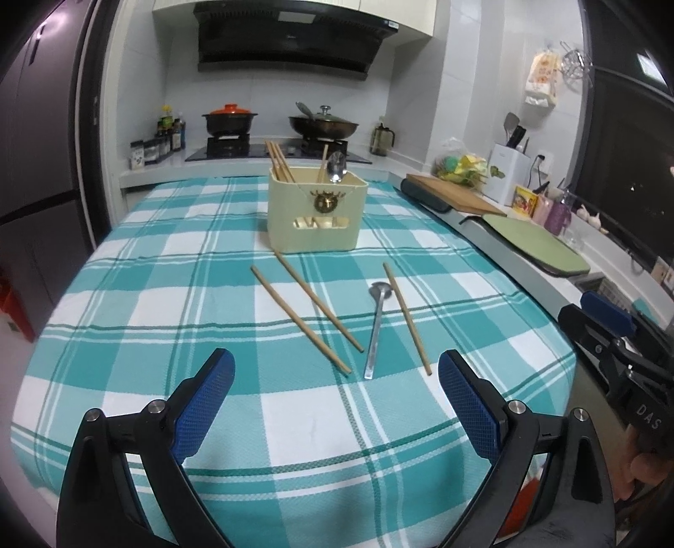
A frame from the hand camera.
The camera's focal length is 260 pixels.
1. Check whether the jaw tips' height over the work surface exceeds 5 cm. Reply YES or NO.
YES.
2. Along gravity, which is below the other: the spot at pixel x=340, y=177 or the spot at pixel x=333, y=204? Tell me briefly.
The spot at pixel x=333, y=204 is lower.
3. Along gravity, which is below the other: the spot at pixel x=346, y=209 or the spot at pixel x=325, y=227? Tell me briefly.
It's the spot at pixel x=325, y=227.
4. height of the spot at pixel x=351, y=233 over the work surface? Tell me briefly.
Its height is 3.4 cm.
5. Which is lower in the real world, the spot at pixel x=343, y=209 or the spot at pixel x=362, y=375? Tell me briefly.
The spot at pixel x=362, y=375 is lower.
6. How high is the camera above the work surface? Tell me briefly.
It's 22.4 cm up.
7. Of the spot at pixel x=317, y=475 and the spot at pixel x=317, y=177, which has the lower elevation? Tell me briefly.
It's the spot at pixel x=317, y=475.
